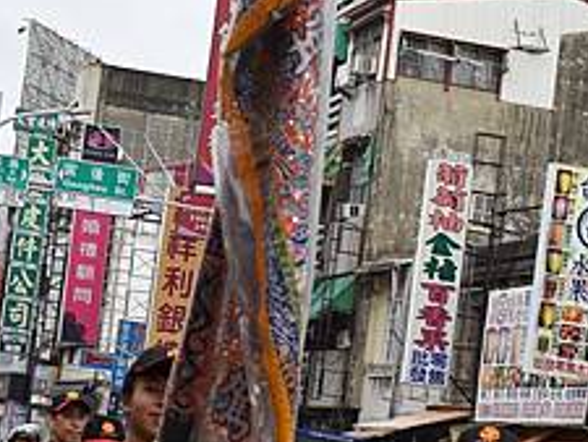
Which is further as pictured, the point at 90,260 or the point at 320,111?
the point at 90,260

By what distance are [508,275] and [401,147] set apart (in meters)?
10.1

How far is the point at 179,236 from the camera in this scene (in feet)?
178

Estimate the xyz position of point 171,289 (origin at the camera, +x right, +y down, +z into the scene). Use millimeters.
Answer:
(-2774, 1537, 52780)

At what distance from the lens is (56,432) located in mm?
12513

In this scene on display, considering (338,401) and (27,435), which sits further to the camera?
(338,401)

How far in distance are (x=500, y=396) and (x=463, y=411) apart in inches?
173

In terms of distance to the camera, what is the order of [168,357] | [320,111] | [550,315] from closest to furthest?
[320,111] → [168,357] → [550,315]

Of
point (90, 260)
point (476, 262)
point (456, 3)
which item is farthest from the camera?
point (90, 260)

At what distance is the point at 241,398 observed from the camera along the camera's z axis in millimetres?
5755

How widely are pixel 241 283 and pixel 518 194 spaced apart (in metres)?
48.0

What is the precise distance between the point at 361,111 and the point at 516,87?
11.7 feet

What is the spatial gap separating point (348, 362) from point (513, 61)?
785 cm

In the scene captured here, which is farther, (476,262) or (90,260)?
(90,260)

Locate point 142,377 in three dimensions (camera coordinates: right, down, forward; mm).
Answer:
(-444, 460, 6842)

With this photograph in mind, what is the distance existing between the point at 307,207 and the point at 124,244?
6809 cm

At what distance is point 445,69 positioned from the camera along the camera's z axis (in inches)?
2107

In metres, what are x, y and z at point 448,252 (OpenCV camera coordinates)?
(2.84, 0.58, 43.49)

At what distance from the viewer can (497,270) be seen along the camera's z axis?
43833 millimetres

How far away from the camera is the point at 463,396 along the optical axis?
1797 inches

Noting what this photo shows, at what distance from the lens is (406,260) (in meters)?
50.1

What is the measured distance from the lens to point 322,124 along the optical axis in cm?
568

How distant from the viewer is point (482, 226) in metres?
46.7
